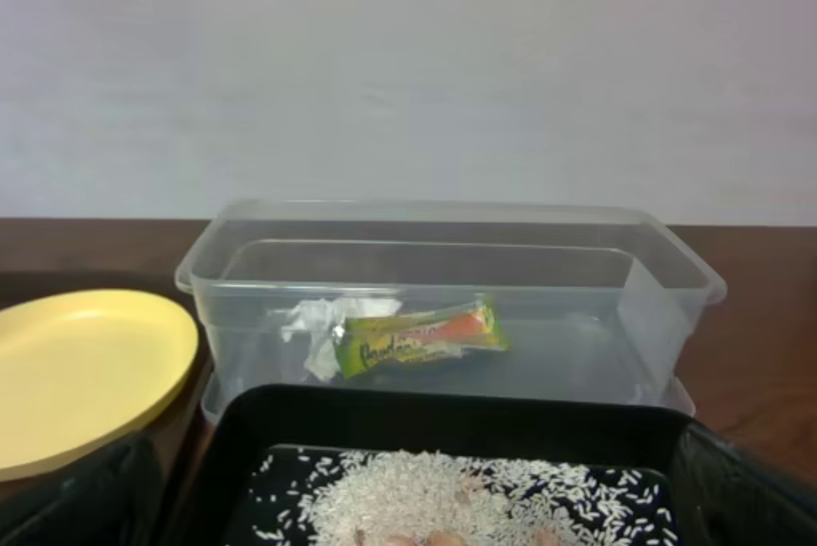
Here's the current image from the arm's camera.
To grasp the plate at pixel column 63, row 370, the jaws have to slide left.
Moving straight along its axis, the tool tip reaches the level of the plate at pixel column 63, row 370 after 0.236 m.
